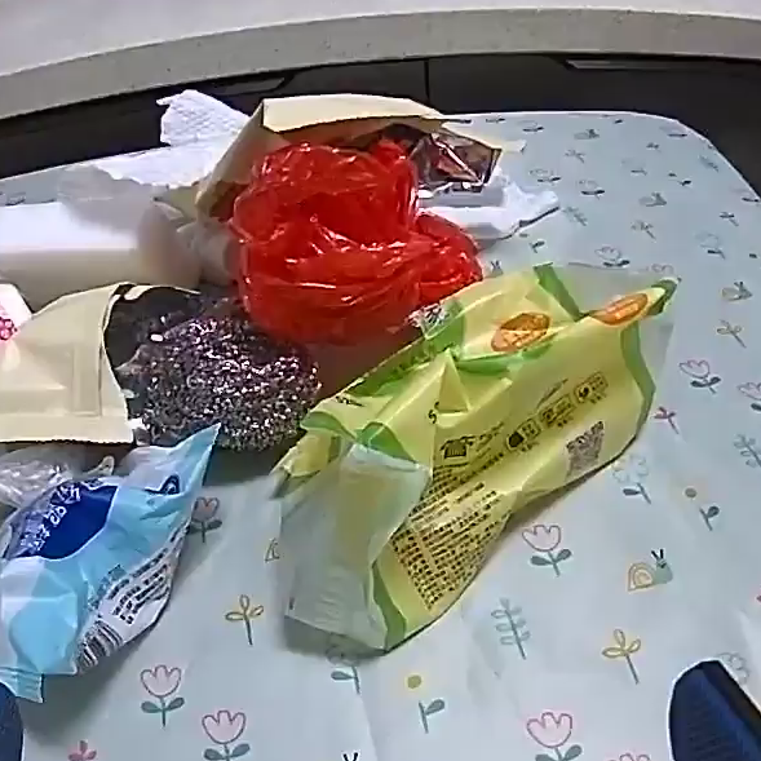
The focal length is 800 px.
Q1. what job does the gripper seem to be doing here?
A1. it looks like it's sorting or clearing up a pile of packaging and other odds and ends, though it isn't holding anything yet.

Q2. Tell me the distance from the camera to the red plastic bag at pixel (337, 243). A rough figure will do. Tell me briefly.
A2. That's 302 millimetres.

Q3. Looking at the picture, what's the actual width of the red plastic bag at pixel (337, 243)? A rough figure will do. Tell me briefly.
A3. About 86 millimetres across.

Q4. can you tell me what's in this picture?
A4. a cluttered pile of wrappers, paper packaging, a crumpled red bag and a shiny scrubber sits on a pale blue cloth printed with flowers and snails.

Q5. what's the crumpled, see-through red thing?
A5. a plastic bag

